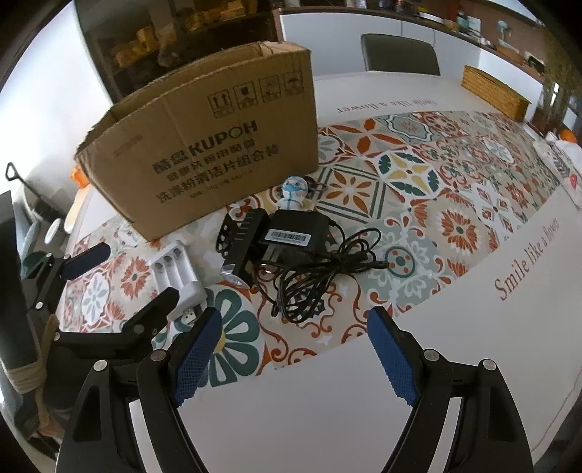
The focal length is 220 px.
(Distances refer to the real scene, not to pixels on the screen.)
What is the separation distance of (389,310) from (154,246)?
265 millimetres

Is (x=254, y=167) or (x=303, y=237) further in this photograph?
(x=254, y=167)

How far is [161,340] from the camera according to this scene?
0.177 m

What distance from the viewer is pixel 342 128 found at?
1.018 feet

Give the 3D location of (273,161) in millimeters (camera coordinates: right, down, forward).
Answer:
(-22, -94, 222)

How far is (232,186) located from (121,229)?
204 millimetres

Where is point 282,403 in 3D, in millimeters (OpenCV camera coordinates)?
(-9, 117, 143)

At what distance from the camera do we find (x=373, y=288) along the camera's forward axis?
0.595ft

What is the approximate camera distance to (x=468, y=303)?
15.8cm

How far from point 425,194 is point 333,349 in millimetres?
199

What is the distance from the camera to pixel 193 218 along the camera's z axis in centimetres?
24.1

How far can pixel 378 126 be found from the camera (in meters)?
0.307

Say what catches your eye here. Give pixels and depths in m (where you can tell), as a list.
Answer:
- black power adapter [291,233]: 0.182 m
- tangled black cable [313,277]
- colourful patterned tile-print cloth [455,189]: 0.225 m

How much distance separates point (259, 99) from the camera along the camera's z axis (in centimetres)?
15.6

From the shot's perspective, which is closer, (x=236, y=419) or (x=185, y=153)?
(x=236, y=419)

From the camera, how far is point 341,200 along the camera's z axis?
0.233 meters

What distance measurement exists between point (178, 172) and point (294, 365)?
0.652 feet

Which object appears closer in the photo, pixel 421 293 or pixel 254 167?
pixel 421 293
